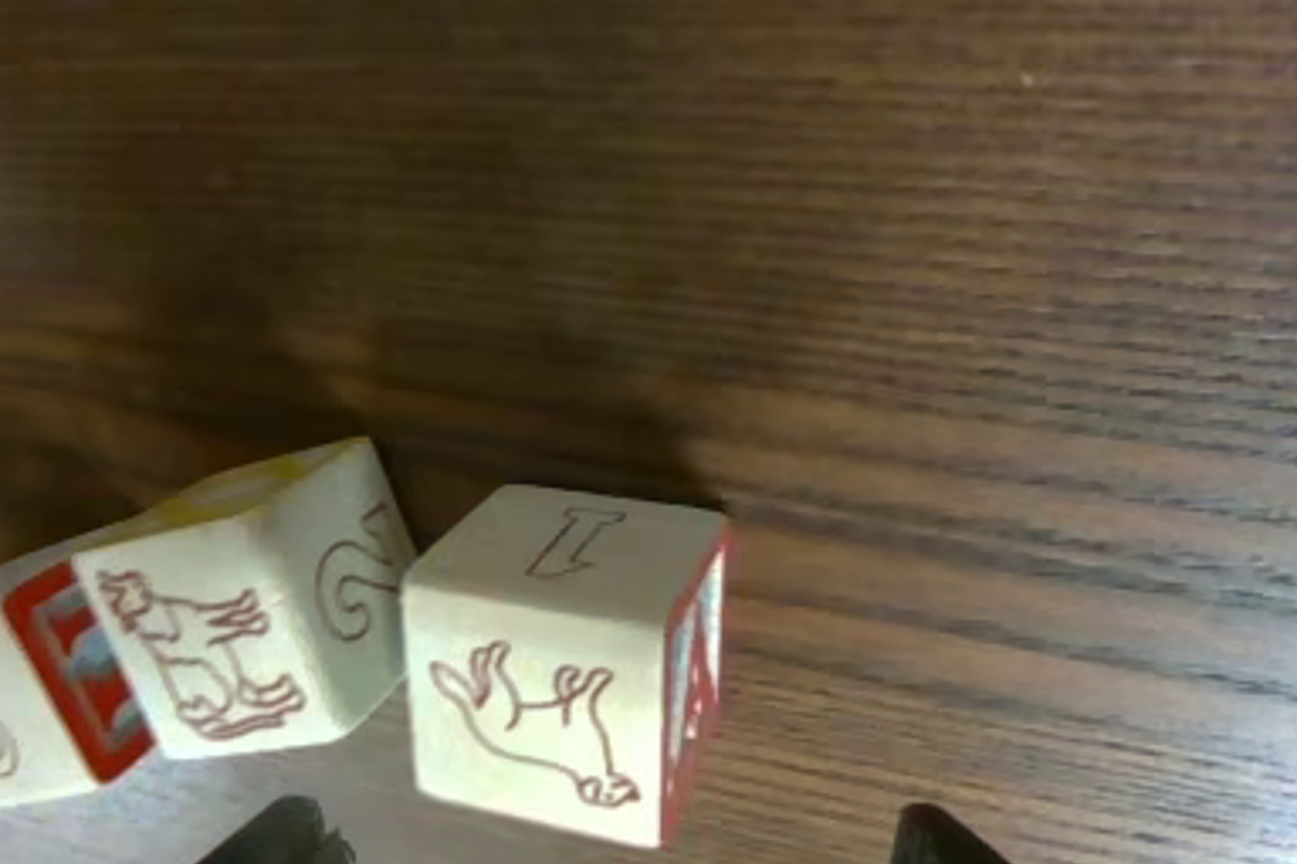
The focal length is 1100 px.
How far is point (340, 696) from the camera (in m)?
0.133
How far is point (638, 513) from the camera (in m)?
0.138
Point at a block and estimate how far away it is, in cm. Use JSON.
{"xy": [563, 598], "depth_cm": 11.7}
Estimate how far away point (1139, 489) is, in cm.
12.2
